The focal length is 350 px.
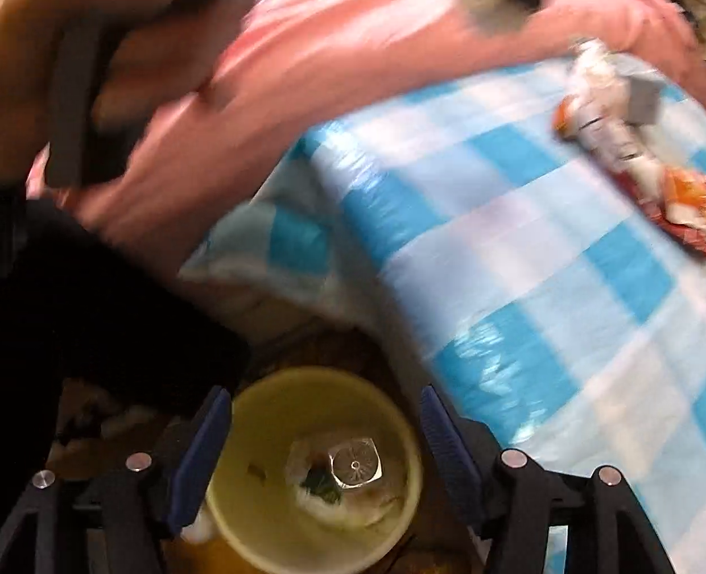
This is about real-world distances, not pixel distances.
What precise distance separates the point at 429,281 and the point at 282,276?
0.19m

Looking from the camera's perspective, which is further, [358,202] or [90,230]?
[90,230]

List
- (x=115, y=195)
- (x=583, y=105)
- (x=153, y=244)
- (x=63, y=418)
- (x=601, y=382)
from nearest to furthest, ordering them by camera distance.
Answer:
1. (x=601, y=382)
2. (x=583, y=105)
3. (x=115, y=195)
4. (x=153, y=244)
5. (x=63, y=418)

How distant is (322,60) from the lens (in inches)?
9.77

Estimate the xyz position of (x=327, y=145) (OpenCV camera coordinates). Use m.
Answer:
(-0.016, -0.101, 0.235)

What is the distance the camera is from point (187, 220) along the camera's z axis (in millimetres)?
288

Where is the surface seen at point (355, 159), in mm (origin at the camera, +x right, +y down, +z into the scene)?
(2, -85, 222)

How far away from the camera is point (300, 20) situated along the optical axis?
0.838 feet

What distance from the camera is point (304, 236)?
0.31 m

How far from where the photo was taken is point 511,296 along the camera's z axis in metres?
0.16

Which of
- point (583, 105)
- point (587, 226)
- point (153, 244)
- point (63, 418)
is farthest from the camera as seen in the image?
point (63, 418)

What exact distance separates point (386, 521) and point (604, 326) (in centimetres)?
40.5

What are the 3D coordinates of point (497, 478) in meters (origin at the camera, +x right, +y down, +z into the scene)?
(0.035, 0.045, 0.070)

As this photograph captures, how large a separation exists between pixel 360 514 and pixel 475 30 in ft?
2.00

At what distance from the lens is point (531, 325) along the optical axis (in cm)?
14.9

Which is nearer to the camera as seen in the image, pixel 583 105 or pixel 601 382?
pixel 601 382

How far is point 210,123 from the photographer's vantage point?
0.25m

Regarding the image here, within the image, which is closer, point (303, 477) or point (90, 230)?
point (90, 230)

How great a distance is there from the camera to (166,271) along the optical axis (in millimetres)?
323

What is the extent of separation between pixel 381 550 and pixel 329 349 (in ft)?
1.14

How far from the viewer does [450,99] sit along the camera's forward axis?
0.814 ft

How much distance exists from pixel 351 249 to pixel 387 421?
17.6 cm

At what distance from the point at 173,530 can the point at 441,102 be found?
29.8 centimetres
